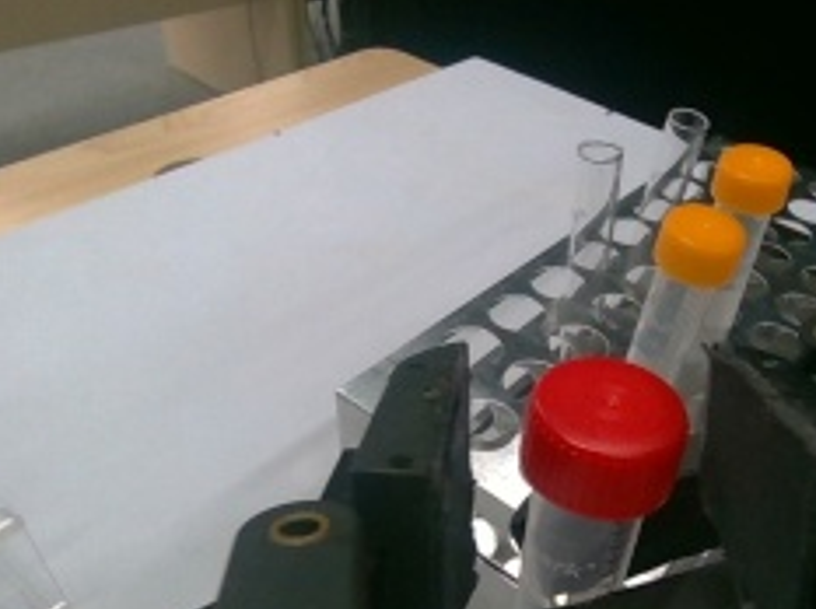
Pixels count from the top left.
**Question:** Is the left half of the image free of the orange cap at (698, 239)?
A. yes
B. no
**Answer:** A

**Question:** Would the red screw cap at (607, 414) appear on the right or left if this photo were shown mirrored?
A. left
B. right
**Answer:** A

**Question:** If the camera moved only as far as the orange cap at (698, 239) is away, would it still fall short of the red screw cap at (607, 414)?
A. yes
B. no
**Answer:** B

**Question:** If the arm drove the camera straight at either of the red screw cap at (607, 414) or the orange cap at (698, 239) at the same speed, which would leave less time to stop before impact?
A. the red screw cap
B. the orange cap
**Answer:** A

